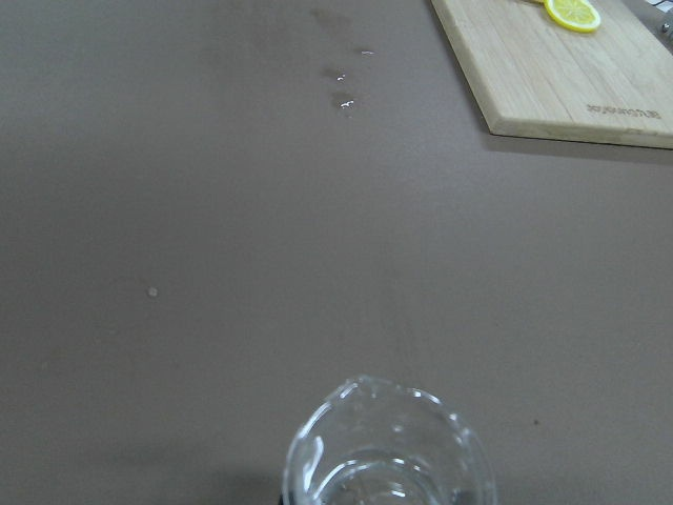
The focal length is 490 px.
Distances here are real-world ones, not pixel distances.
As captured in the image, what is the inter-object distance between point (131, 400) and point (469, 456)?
14.9 centimetres

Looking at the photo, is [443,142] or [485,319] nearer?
[485,319]

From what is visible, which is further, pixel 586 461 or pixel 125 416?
pixel 586 461

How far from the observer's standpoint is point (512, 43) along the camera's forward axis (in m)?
0.448

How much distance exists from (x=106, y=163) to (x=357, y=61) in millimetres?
225

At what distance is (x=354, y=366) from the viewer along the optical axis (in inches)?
9.36

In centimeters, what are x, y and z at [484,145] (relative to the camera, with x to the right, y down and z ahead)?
(11.1, -8.0, 37.0)

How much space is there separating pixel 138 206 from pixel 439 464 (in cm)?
20.7

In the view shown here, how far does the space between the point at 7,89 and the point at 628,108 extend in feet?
1.543

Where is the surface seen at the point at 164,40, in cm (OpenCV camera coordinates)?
(-13.7, -16.7, 38.5)

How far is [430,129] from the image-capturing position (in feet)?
1.217

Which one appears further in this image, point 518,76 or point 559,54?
point 559,54

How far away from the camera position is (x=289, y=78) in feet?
1.251

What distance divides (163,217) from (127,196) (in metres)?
0.026

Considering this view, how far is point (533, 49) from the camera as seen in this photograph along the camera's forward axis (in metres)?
0.448

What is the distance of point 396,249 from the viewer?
289 millimetres

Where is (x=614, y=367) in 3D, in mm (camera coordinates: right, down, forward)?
(150, 63, 264)

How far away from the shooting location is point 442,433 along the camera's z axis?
0.213 metres

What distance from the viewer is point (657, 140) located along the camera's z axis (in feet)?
1.311

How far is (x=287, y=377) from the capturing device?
0.228m

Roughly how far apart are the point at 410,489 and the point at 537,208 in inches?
8.56

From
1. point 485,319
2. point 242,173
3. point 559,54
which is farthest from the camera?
point 559,54

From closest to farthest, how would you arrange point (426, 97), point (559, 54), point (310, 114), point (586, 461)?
point (586, 461)
point (310, 114)
point (426, 97)
point (559, 54)
